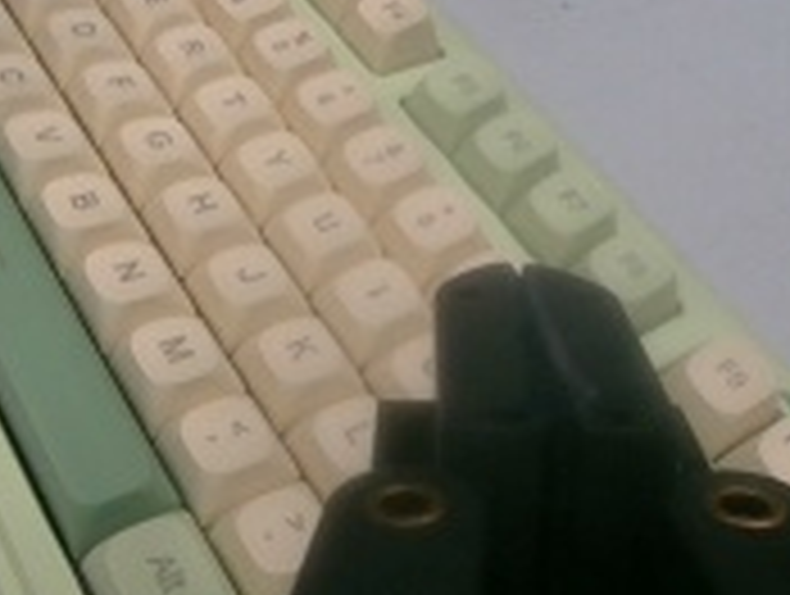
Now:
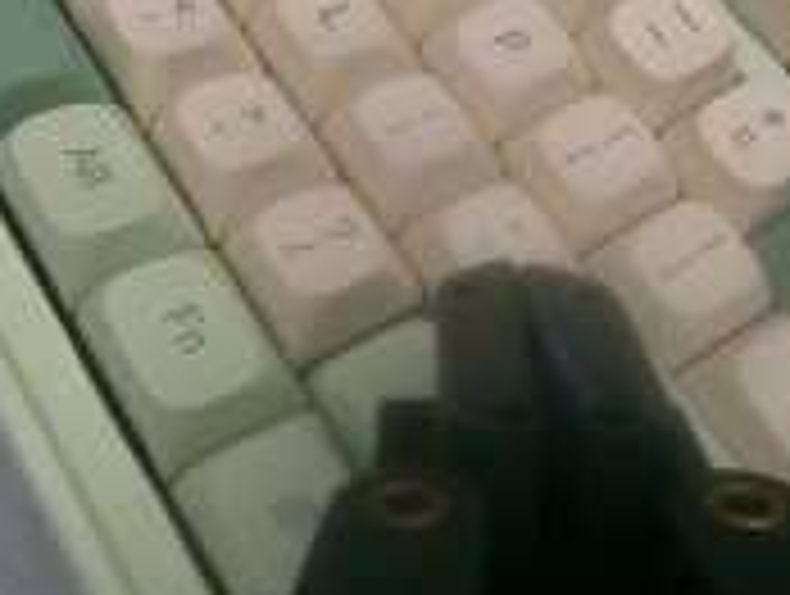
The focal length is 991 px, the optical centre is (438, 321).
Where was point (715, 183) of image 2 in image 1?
hidden
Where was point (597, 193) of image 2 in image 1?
hidden
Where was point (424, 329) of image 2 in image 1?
out of view
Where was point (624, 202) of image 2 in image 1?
hidden
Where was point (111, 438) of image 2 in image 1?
out of view
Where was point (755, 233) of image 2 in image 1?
out of view
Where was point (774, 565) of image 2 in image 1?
on the gripper
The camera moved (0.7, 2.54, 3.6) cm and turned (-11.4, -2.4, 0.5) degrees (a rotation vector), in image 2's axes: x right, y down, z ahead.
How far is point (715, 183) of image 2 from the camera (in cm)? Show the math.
Same point in image 1: hidden, so can't triangulate
Depth by eye ~ 12.5 cm
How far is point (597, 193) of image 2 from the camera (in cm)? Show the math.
Same point in image 1: hidden, so can't triangulate
Depth by eye ~ 12.2 cm
